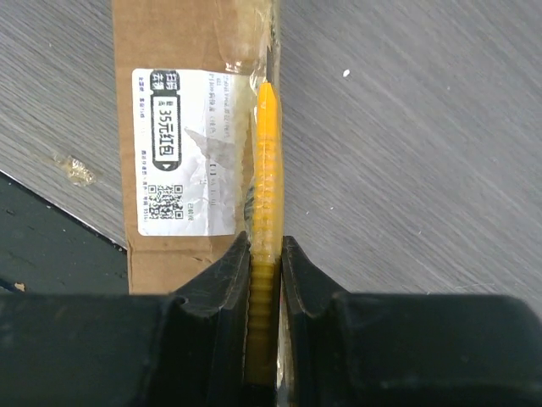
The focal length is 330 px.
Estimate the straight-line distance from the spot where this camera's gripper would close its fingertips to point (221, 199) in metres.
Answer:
0.03

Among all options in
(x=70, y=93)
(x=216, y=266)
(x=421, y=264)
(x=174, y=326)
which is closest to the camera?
(x=174, y=326)

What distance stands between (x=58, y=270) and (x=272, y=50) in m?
0.20

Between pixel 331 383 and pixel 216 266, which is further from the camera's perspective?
pixel 216 266

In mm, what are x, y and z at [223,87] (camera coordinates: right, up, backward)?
(-22, 52, -148)

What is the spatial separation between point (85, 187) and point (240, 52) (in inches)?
5.52

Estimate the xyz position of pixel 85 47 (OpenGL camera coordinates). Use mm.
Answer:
(-116, 97, -205)

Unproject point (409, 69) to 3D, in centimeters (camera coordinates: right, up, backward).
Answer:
(10.0, 9.7, -24.1)

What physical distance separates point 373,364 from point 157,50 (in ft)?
0.49

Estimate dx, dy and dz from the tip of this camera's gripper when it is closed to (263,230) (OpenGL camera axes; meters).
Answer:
(0.000, 0.009, 0.039)

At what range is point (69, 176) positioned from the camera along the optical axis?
213mm

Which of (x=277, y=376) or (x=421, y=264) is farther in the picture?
(x=421, y=264)

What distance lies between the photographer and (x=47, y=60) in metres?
0.20

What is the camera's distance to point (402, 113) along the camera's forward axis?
24.5cm

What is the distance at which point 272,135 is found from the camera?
0.391 feet

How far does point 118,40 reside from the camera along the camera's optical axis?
5.53 inches

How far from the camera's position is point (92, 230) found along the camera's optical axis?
0.722ft

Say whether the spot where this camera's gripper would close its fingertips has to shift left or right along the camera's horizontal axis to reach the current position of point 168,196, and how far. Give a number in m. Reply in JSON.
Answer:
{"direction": "left", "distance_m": 0.044}

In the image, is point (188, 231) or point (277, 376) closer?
point (277, 376)

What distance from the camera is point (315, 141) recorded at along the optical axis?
0.777 ft

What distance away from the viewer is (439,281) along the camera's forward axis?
26.9 cm

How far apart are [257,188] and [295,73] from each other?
0.14 metres

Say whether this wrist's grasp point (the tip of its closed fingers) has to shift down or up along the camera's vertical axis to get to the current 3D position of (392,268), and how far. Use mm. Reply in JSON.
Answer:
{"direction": "down", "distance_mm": 33}

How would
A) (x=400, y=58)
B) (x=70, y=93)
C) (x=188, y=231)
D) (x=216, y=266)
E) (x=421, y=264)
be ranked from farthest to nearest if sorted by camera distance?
(x=421, y=264) → (x=400, y=58) → (x=70, y=93) → (x=188, y=231) → (x=216, y=266)

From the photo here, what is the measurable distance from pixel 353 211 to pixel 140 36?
6.98 inches

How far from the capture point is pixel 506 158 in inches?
10.37

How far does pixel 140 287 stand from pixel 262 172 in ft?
0.28
